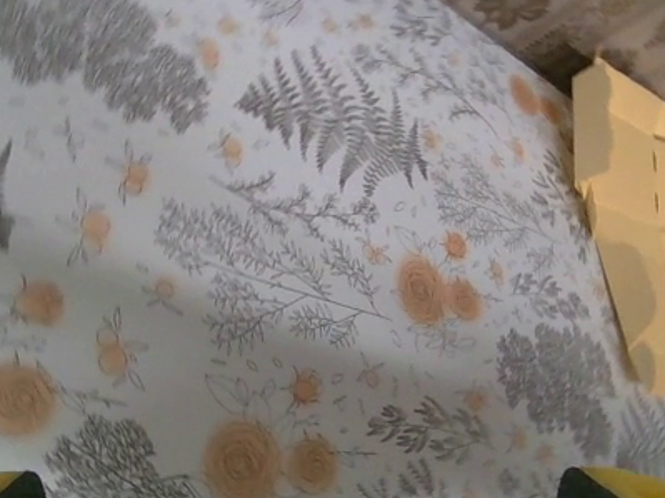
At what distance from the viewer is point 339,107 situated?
16.62 inches

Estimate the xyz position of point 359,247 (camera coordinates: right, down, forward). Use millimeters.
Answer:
(16, -1, 393)

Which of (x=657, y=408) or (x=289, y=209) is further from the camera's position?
(x=657, y=408)

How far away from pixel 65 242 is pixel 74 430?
80mm

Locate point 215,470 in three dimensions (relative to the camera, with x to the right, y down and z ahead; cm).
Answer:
(-5.3, 10.0, 28.7)

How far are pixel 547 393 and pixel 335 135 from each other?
242 millimetres

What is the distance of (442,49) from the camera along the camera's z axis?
1.745ft

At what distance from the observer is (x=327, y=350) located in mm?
352

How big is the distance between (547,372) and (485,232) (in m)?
0.112

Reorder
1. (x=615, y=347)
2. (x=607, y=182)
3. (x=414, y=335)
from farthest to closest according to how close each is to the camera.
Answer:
1. (x=607, y=182)
2. (x=615, y=347)
3. (x=414, y=335)

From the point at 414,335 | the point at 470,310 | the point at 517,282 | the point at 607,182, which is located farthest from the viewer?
the point at 607,182

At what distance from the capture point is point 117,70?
1.045 ft

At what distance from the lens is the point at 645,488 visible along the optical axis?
8.3 centimetres

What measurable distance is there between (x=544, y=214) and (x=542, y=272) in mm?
58

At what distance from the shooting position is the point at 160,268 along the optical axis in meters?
0.300

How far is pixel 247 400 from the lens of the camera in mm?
309

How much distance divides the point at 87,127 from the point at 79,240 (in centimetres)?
5.7

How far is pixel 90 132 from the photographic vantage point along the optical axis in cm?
29.8

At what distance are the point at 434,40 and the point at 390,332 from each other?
0.259m

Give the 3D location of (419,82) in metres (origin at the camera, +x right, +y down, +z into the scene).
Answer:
(0.064, -0.124, 0.492)

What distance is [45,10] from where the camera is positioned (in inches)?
11.90

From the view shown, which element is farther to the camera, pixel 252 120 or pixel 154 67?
pixel 252 120

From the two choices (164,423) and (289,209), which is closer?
(164,423)
